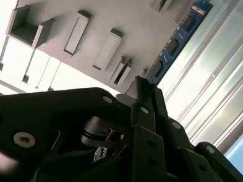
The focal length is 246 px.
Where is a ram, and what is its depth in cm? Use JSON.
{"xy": [178, 35], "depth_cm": 15.6}
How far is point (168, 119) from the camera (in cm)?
13.5
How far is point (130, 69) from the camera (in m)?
0.347
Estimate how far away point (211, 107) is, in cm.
37.9
